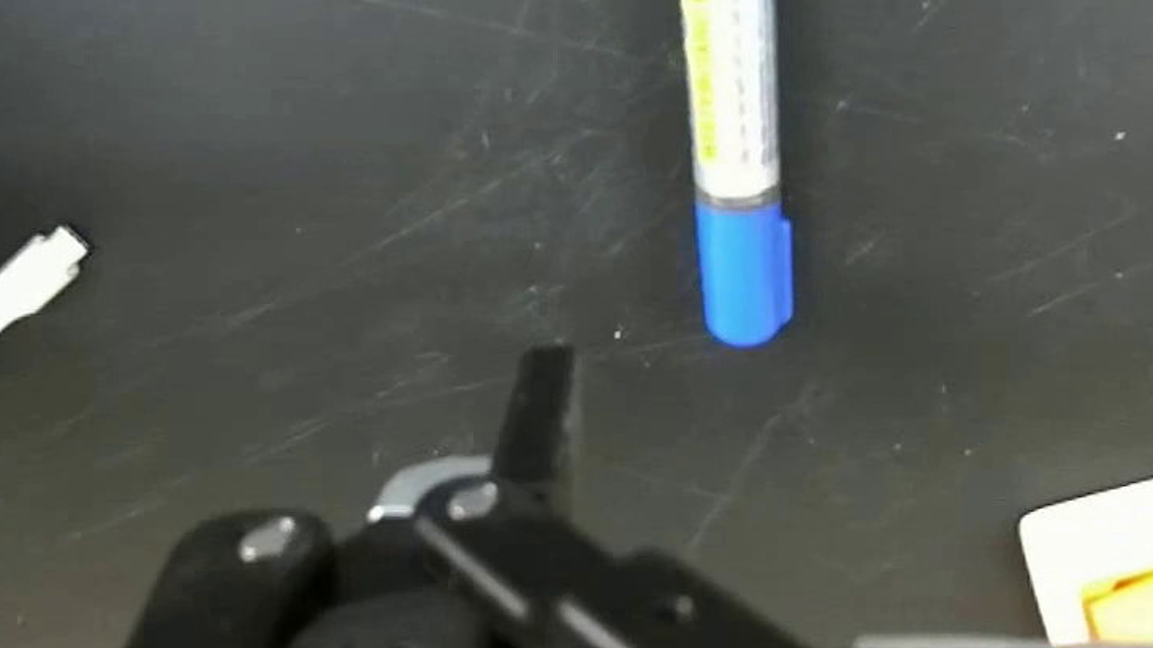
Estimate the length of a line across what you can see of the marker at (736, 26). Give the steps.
Real size ~ 1.7 cm
Edge pixels: (684, 29), (775, 24)
Size in the image = sqrt((775 - 684)**2 + (29 - 24)**2) = 91 px
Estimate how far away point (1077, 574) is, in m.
0.300
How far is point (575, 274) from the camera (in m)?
0.268
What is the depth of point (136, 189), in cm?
25.8
